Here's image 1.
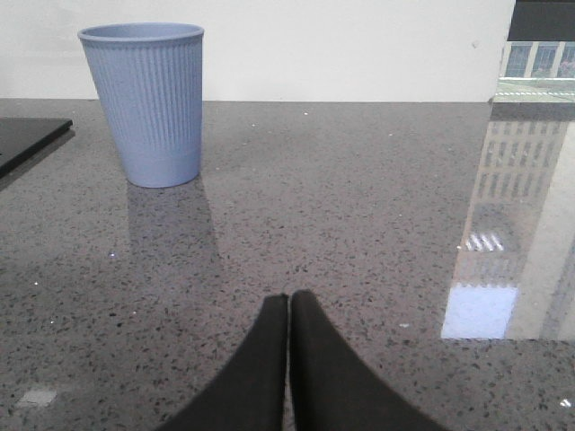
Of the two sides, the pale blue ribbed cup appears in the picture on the left.
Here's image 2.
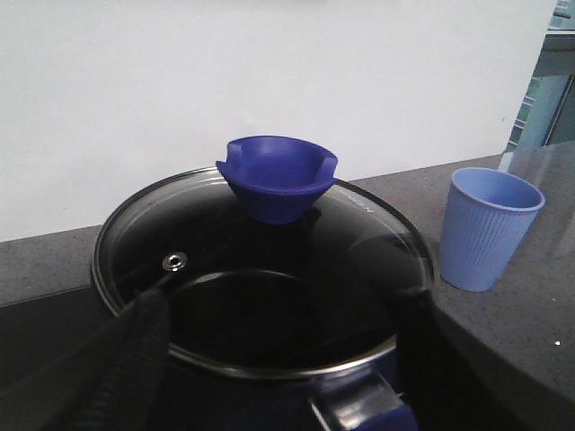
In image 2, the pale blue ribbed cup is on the right.
